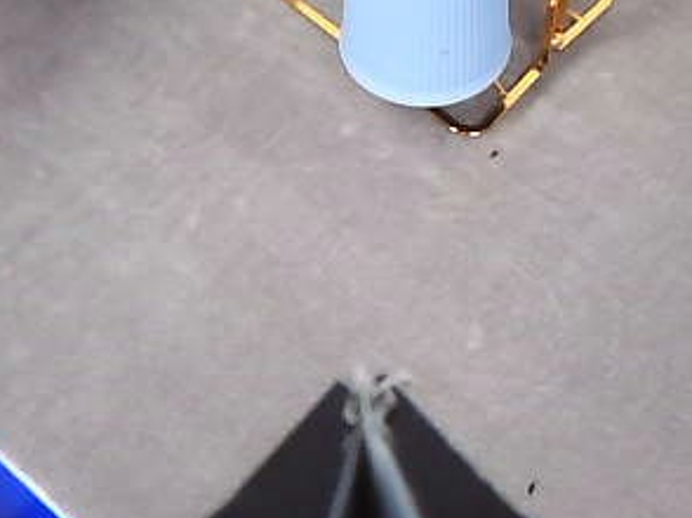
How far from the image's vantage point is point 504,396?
469mm

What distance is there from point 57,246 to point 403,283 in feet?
0.531

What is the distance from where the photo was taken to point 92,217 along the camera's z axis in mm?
505

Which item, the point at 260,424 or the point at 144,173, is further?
the point at 144,173

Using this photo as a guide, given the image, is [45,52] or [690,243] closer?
[690,243]

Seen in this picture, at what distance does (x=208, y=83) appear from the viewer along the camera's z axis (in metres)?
0.535

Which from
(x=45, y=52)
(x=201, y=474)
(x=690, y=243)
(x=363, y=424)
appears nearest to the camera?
(x=363, y=424)

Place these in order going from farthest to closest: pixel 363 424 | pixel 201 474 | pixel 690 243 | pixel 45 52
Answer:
pixel 45 52
pixel 690 243
pixel 201 474
pixel 363 424

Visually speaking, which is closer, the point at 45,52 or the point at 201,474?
the point at 201,474

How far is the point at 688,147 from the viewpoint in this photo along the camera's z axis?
51.8cm

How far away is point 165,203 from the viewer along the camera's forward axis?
0.508 meters

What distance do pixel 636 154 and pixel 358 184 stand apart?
0.453 ft

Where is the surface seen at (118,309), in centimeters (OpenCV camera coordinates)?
(-10.3, 2.3, 48.6)

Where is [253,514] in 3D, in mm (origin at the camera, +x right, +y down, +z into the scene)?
(-8, 22, 95)

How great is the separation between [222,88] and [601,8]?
7.99 inches

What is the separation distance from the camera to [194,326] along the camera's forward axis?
0.483 meters

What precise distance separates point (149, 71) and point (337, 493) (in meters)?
0.463

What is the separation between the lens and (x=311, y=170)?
20.29 inches

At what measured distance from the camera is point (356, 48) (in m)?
0.470

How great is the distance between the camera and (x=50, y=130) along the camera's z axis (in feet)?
1.720

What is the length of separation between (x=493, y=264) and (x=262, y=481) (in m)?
0.400

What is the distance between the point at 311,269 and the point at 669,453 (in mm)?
177

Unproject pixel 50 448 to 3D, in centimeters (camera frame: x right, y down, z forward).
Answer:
(-12.5, 8.0, 45.8)
